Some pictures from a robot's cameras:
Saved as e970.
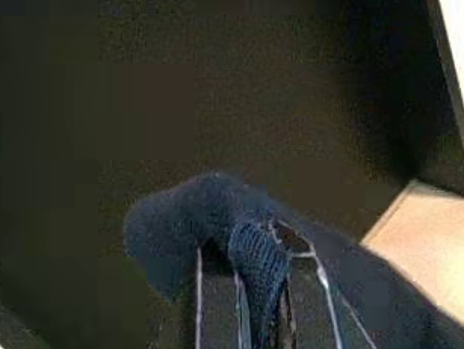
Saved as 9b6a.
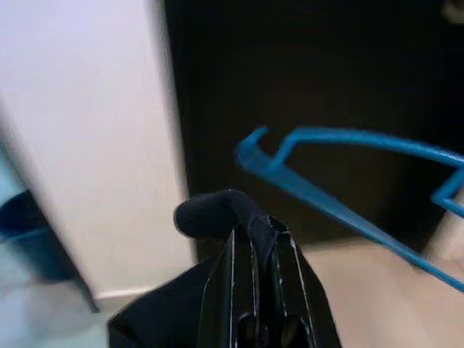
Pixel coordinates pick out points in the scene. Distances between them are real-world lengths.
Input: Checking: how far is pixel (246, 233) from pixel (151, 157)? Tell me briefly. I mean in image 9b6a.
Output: Close to 57.3 centimetres.
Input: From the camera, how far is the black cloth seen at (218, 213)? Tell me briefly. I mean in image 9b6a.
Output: Maybe 12.0 centimetres.
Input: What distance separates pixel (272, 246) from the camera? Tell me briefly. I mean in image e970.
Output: Maybe 8.9 centimetres.
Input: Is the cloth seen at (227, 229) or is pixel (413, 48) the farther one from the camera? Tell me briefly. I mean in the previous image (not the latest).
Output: The farther one is pixel (413, 48).
